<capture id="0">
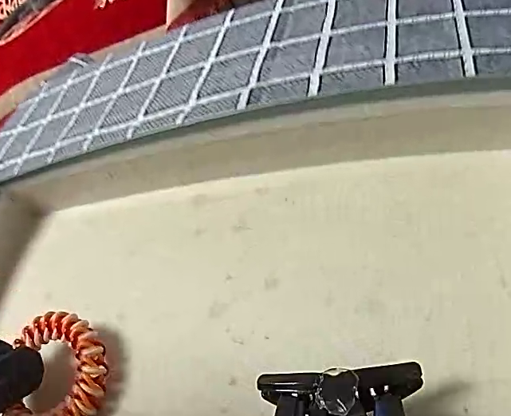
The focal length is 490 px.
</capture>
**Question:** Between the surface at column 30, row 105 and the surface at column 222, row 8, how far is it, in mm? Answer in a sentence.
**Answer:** In the real scene, the surface at column 222, row 8 and the surface at column 30, row 105 are separated by 474 mm, point to point.

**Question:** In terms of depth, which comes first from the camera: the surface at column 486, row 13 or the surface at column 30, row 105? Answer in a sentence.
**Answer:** From the camera's viewpoint, the closer of the surface at column 486, row 13 and the surface at column 30, row 105 is the surface at column 486, row 13.

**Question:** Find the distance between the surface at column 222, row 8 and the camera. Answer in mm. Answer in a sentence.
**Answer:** Along the camera's viewing axis, the surface at column 222, row 8 is 796 mm out.

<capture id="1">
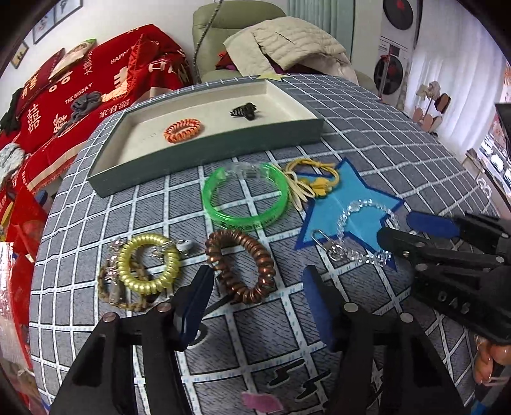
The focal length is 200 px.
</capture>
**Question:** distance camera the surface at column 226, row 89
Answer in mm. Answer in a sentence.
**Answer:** Along the camera's viewing axis, the surface at column 226, row 89 is 315 mm out.

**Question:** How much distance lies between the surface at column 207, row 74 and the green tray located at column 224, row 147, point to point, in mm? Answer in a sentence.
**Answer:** Between the surface at column 207, row 74 and the green tray located at column 224, row 147, the distance is 810 mm.

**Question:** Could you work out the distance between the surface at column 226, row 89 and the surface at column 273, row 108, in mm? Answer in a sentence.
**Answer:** The direct distance between the surface at column 226, row 89 and the surface at column 273, row 108 works out to 109 mm.

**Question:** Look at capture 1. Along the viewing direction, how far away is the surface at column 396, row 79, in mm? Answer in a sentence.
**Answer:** The camera is separated from the surface at column 396, row 79 by 1325 mm.

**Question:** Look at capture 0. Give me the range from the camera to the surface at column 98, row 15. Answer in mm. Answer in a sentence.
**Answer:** The depth of the surface at column 98, row 15 is 957 mm.

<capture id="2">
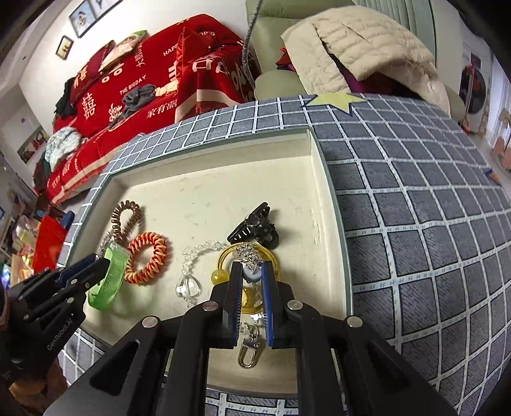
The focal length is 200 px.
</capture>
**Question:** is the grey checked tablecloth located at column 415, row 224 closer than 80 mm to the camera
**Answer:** no

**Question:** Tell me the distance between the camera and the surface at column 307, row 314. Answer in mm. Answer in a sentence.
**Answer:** The camera depth at the surface at column 307, row 314 is 68 mm.

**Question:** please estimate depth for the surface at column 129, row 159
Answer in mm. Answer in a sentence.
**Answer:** The surface at column 129, row 159 sits 333 mm from the camera.

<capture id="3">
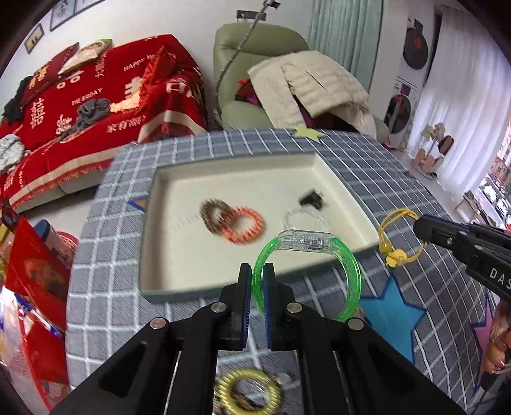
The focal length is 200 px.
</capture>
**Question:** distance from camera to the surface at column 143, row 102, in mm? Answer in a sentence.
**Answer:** Relative to the camera, the surface at column 143, row 102 sits at a depth of 796 mm.

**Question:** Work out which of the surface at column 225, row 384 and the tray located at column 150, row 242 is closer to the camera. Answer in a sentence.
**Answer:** Looking at the surface at column 225, row 384 and the tray located at column 150, row 242, the camera sits closer to the surface at column 225, row 384.

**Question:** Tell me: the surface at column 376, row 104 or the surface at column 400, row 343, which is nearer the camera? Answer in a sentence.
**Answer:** In the comparison between the surface at column 376, row 104 and the surface at column 400, row 343, the closer to the camera is the surface at column 400, row 343.

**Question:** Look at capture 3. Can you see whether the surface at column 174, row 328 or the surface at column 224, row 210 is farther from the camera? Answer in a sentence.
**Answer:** Comparing how far the surface at column 174, row 328 and the surface at column 224, row 210 are from the camera, the farther is the surface at column 224, row 210.

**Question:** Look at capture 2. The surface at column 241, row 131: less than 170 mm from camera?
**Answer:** no

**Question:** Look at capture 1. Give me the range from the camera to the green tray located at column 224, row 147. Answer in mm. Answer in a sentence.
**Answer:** From where the picture was taken, the green tray located at column 224, row 147 is about 197 mm away.

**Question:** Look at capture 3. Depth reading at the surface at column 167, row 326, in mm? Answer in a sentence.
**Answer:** Relative to the camera, the surface at column 167, row 326 sits at a depth of 65 mm.

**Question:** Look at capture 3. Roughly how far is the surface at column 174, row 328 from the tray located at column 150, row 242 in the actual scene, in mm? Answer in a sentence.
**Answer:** Between the surface at column 174, row 328 and the tray located at column 150, row 242, the distance is 171 mm.

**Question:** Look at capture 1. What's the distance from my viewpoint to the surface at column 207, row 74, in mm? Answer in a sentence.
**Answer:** The distance from the camera to the surface at column 207, row 74 is 712 mm.

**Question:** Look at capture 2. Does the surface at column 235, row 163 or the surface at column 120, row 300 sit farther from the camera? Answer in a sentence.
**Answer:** Checking the surface at column 235, row 163 against the surface at column 120, row 300, the farther from the camera turns out to be the surface at column 235, row 163.

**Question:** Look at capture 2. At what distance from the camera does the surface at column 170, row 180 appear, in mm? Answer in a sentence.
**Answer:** From where the picture was taken, the surface at column 170, row 180 is about 233 mm away.

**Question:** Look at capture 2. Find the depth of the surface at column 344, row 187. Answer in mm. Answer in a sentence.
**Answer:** The surface at column 344, row 187 lies at roughly 164 mm from the camera.

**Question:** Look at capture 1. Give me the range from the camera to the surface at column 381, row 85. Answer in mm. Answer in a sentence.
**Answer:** In camera coordinates, the surface at column 381, row 85 has a depth of 1238 mm.

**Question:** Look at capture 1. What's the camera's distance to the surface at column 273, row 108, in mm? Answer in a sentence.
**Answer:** The camera sees the surface at column 273, row 108 at a depth of 293 mm.

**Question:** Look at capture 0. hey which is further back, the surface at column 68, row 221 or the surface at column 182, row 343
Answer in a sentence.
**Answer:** Between the surface at column 68, row 221 and the surface at column 182, row 343, the more distant from the lens is the surface at column 68, row 221.

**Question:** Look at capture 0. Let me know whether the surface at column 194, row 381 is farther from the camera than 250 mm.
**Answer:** no

